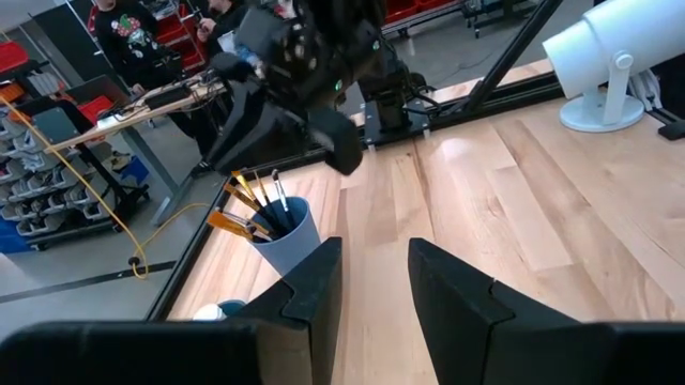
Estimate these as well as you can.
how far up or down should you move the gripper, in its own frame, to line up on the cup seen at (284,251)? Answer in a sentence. The TCP, moving up or down in the tool frame to center on the cup seen at (284,251), needs to go 13.3 centimetres down.
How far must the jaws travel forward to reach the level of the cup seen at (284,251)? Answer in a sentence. Counting only the direction the gripper points, the cup seen at (284,251) is ahead of the jaw tips by 24.0 centimetres.
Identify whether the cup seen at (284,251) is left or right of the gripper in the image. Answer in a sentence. The cup seen at (284,251) is positioned to the gripper's left.
